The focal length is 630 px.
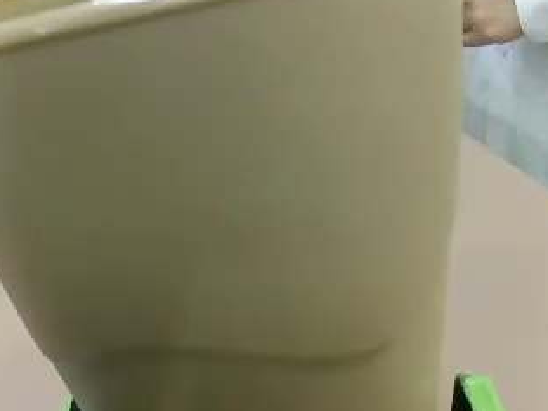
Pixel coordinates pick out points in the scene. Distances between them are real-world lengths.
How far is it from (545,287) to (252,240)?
22.1 centimetres

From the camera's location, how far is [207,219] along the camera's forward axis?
2.56 inches

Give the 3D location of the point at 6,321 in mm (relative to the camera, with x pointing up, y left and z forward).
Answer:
(-58, 134, 293)

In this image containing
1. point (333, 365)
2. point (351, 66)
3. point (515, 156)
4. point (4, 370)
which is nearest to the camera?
point (351, 66)

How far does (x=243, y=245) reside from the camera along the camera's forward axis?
0.067m

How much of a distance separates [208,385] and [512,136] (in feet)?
1.981

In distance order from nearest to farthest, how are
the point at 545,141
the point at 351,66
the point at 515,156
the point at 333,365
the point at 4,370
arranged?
the point at 351,66, the point at 333,365, the point at 4,370, the point at 545,141, the point at 515,156

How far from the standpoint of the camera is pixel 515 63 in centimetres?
57.9

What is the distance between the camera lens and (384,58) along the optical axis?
6.1 cm

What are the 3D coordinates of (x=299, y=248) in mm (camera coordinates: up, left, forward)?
(-5, -3, 69)

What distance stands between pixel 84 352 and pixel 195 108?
0.041 metres

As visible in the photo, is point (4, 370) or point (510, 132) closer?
point (4, 370)

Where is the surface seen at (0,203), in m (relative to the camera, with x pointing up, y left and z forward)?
(0.000, 0.031, 0.068)

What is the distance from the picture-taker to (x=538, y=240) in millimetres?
281

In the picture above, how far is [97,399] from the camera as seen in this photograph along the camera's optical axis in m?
0.088

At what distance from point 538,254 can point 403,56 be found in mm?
238

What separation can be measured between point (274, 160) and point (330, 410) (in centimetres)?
4.1

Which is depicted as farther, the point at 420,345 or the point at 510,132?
the point at 510,132

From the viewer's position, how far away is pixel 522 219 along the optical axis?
0.298 m

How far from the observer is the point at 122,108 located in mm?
58

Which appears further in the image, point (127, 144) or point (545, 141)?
point (545, 141)

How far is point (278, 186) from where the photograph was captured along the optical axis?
6.4 cm

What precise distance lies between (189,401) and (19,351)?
220 mm
